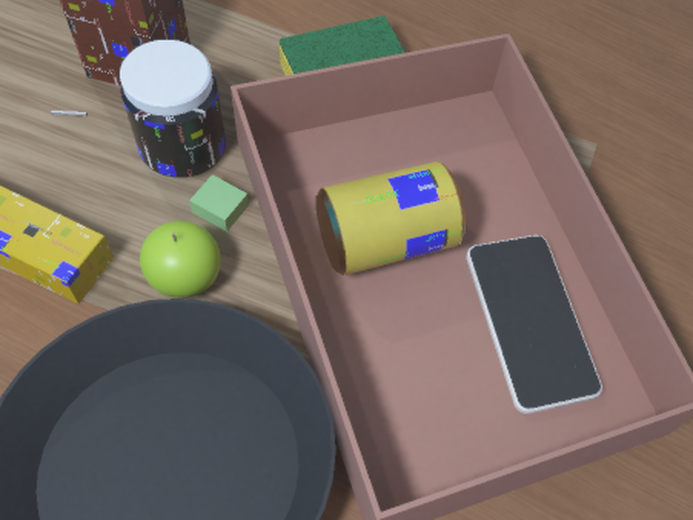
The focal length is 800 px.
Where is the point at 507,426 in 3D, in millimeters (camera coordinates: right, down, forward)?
(129, 133, 628)

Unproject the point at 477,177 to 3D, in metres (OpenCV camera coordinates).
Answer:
(0.123, -0.077, 0.750)

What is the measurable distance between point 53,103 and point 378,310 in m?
0.36

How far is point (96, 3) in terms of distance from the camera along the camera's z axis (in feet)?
2.31

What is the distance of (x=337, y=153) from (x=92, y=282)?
0.24 meters

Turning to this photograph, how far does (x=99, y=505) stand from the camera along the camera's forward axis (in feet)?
1.94

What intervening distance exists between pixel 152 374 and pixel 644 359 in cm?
39.3

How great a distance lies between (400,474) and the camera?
0.61 meters

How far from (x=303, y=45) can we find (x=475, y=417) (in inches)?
15.23

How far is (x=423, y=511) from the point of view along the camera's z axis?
0.55m

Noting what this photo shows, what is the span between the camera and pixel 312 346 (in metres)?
0.61

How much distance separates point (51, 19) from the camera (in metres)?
0.83

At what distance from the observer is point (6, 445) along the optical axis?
0.58 m

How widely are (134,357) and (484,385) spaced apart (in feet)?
0.91

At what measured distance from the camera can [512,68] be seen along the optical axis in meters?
0.75

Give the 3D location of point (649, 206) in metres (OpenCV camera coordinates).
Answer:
(0.289, -0.051, 0.745)

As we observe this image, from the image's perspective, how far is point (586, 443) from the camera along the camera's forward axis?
549 mm
